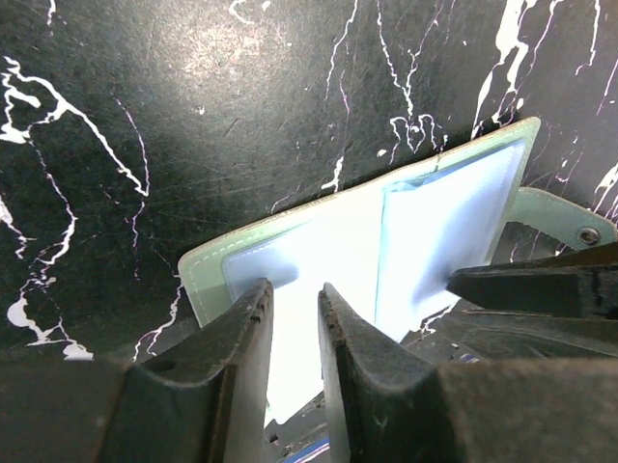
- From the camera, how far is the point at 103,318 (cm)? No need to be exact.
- 12 cm.
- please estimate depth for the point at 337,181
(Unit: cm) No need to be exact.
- 14 cm.
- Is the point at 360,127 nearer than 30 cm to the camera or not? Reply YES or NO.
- YES.
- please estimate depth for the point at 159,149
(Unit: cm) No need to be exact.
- 11 cm.
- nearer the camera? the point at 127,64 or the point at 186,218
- The point at 127,64.
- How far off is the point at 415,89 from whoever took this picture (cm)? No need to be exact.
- 14 cm.
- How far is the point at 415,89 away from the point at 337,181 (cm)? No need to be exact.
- 4 cm.
